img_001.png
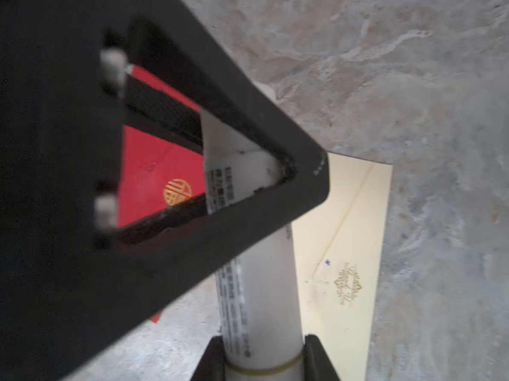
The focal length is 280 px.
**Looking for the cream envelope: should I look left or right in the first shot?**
right

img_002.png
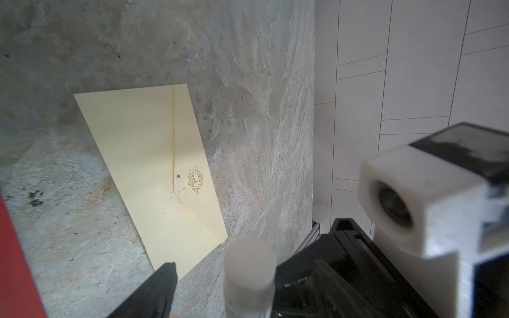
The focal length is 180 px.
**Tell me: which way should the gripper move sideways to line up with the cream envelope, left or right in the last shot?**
left

